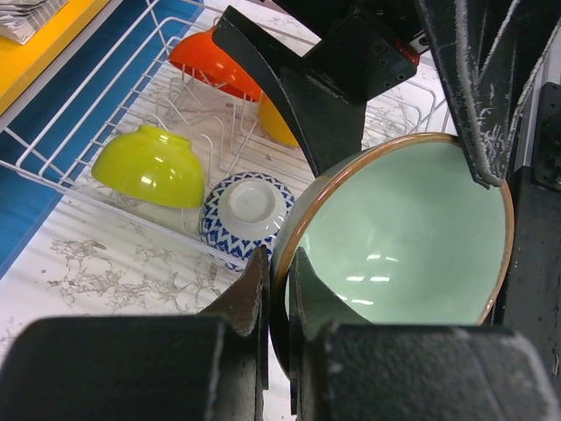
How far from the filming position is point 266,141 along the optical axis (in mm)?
467

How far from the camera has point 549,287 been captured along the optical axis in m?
0.419

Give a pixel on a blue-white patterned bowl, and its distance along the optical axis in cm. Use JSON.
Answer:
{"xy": [245, 206], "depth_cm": 34.1}

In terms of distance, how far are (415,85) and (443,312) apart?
1.474 ft

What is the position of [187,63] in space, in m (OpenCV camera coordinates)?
(-0.102, -0.154, 0.356)

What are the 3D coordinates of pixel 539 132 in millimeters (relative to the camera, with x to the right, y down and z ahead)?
(379, -117, 507)

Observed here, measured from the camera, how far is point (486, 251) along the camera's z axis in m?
0.162

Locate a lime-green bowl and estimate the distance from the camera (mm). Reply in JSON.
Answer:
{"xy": [149, 165], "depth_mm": 313}

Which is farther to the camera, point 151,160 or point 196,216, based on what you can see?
point 196,216

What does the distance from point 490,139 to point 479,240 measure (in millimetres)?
62

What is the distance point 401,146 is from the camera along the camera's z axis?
0.123m

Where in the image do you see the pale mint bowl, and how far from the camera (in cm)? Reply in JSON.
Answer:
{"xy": [403, 237], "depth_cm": 17.2}

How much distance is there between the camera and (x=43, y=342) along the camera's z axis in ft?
0.110

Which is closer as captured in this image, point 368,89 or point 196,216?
point 368,89

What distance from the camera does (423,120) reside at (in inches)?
19.58

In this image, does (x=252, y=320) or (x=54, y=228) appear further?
(x=54, y=228)

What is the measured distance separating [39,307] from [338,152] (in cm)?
36.6

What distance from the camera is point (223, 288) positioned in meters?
0.388

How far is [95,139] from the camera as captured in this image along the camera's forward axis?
0.424 meters

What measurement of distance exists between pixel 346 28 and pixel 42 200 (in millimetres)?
394
